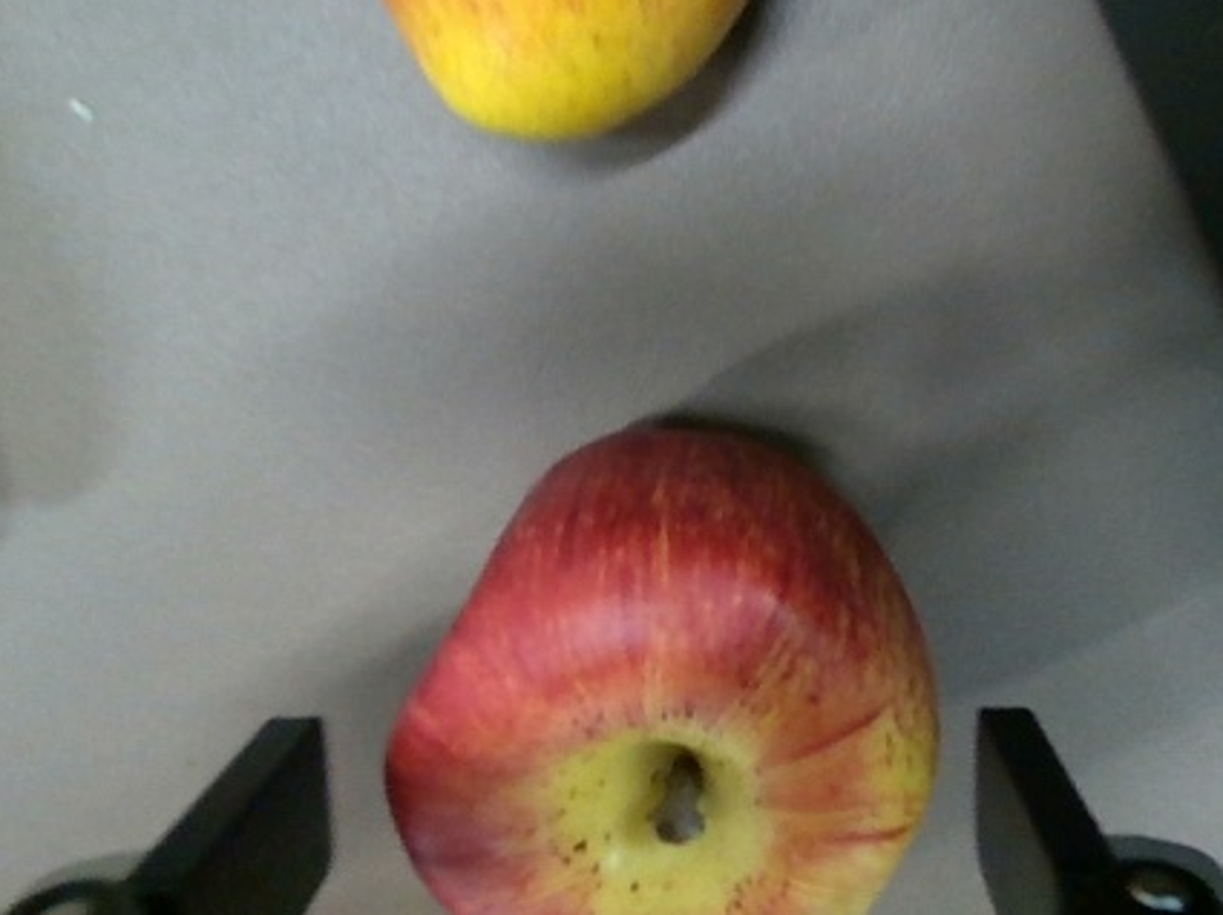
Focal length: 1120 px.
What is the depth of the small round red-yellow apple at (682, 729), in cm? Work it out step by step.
Physical size: about 6.1 cm
Endpoints: (466, 604), (902, 856)
Size in the image = sqrt((902 - 466)^2 + (856 - 604)^2) = 504 px
Distance = focal length * physical size / size in the image = 1120 * 6.1 / 504 = 13.6 cm
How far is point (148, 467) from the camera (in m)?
0.180
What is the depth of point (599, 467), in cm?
15.1
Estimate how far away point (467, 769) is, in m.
0.128
